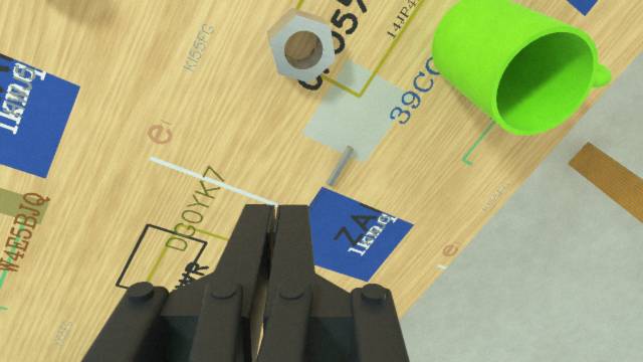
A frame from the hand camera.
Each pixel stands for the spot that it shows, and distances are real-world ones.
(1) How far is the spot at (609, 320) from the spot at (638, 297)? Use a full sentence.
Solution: The actual distance between the spot at (609, 320) and the spot at (638, 297) is close to 0.18 m.
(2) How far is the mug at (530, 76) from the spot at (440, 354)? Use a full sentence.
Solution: The actual distance between the mug at (530, 76) and the spot at (440, 354) is close to 2.12 m.
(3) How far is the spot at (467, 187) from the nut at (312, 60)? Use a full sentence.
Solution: The actual distance between the spot at (467, 187) and the nut at (312, 60) is close to 0.19 m.
